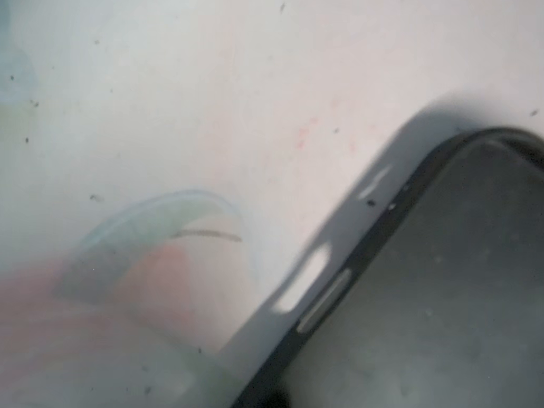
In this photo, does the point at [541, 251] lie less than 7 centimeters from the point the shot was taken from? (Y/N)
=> N
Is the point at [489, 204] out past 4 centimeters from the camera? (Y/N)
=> Y
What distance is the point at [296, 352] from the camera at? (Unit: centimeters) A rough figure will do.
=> Around 9 centimeters
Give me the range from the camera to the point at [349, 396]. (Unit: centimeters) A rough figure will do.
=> Around 10 centimeters
